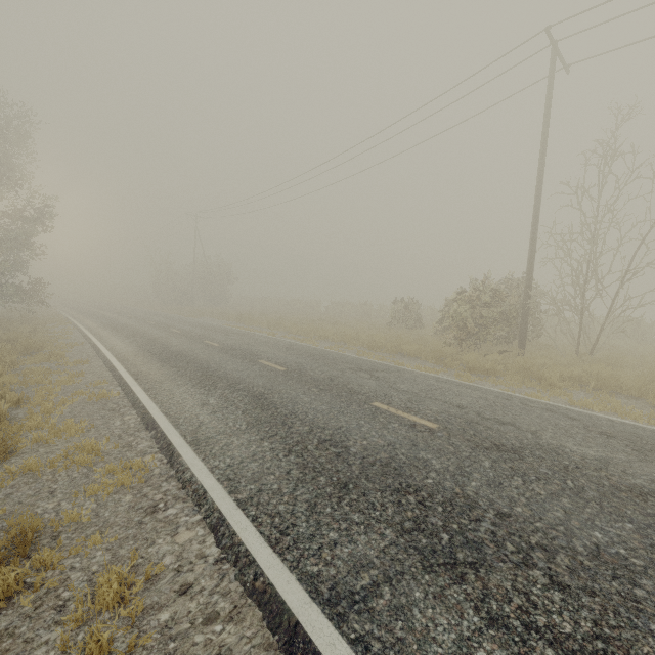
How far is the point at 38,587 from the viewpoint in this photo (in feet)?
9.18

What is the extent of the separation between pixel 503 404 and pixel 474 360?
4009mm

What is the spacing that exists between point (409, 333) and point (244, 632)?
55.3 feet

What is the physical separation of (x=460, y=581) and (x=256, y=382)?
630 centimetres

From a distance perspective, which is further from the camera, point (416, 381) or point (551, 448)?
point (416, 381)

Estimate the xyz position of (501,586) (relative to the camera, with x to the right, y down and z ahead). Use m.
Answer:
(1.43, 2.13, 2.69)

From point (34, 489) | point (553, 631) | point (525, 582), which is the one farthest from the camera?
point (34, 489)

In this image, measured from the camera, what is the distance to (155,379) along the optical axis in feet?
28.4

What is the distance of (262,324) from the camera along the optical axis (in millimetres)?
22359

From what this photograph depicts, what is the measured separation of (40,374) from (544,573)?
12.1 m

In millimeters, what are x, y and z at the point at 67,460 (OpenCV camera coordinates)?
(-3831, 1949, 4816)

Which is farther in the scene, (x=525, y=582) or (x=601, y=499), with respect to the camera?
(x=601, y=499)

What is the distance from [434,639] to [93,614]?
266 cm

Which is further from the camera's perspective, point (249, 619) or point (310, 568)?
point (310, 568)

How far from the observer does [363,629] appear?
2385mm

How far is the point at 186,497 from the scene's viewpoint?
13.3 feet

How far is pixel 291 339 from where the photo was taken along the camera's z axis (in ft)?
56.9

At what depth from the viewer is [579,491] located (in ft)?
12.9

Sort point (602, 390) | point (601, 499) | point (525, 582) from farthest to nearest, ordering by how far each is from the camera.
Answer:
1. point (602, 390)
2. point (601, 499)
3. point (525, 582)

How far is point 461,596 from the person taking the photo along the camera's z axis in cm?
262

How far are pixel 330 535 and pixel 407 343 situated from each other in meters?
11.2

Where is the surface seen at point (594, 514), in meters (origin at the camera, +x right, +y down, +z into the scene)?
(2.87, 2.01, 3.53)
